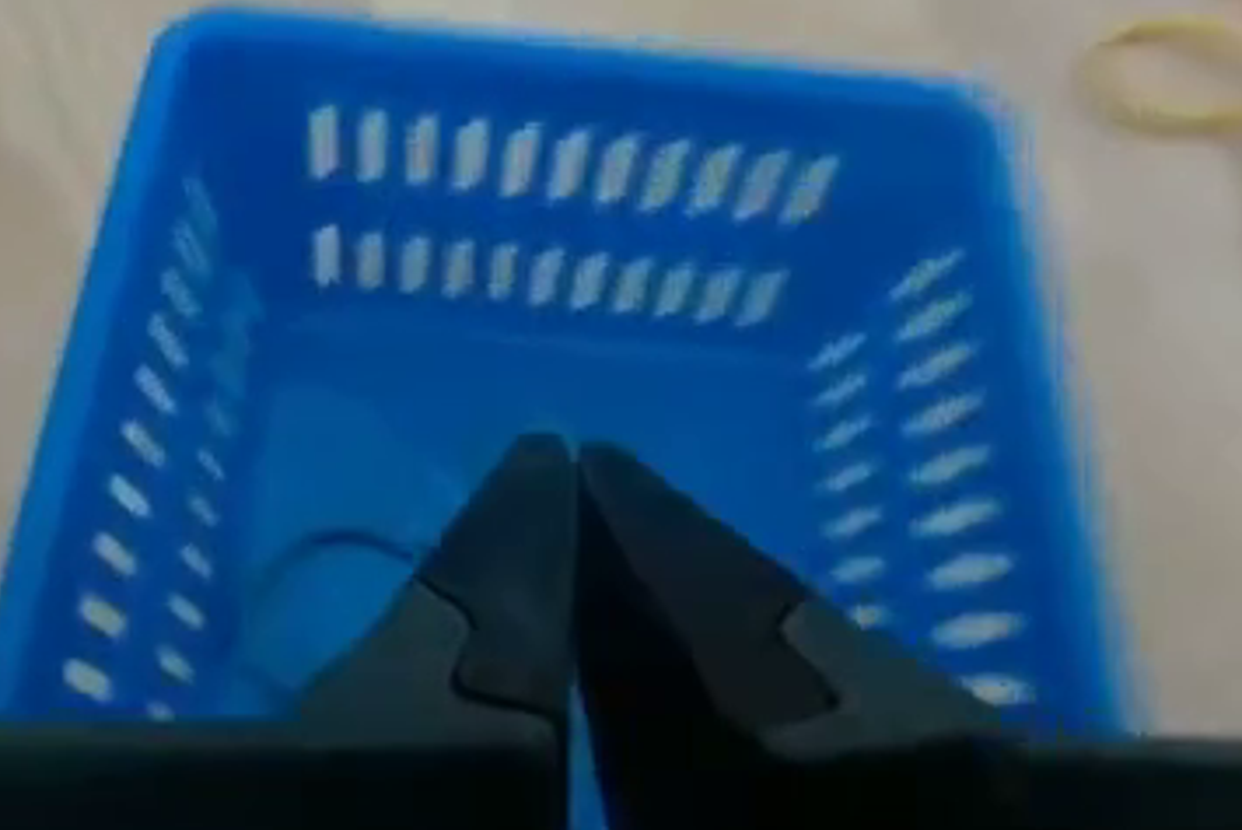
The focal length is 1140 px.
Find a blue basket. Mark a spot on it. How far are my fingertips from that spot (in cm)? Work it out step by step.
Where the fingertips would meet: pixel (582, 475), depth ≈ 10.9 cm
Blue basket: pixel (463, 239), depth ≈ 17.5 cm
Forward = object depth - fingertip depth = 17.5 - 10.9 = 6.6 cm
Right of the fingertips ≈ -1.2 cm
Down from the fingertips ≈ -2.5 cm
Distance = √(forward² + right² + down²) = √(6.6² + (-1.2)² + (-2.5)²) = 7.2 cm
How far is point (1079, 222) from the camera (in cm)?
21.1
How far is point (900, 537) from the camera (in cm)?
15.4
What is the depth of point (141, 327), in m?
0.14
